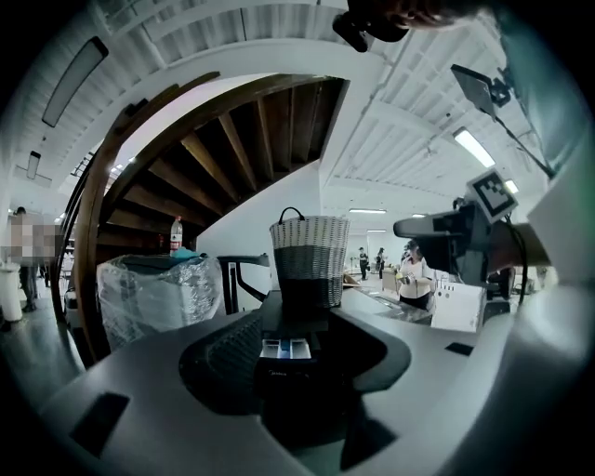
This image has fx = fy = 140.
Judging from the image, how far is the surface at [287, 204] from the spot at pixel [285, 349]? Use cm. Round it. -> ~184cm.
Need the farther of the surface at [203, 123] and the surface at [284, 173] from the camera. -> The surface at [284, 173].
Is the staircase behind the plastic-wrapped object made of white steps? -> No, the steps are dark brown.
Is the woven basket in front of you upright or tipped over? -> Upright
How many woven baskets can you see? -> There is one woven basket.
